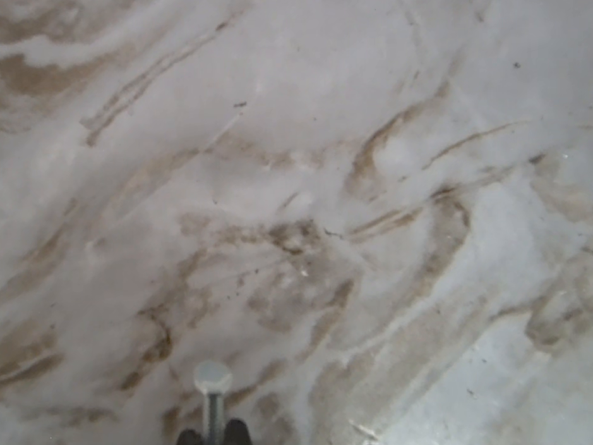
pixel (x=509, y=408) range from camera (metres) = 0.11
Euclidean pixel (x=232, y=138)–the nail near (x=213, y=387) (metres) = 0.05
the nail near (x=213, y=387) camera range (metres) = 0.10
camera depth of pixel (x=176, y=356) (metres) = 0.09
distance camera to pixel (x=232, y=138) (metres) = 0.10
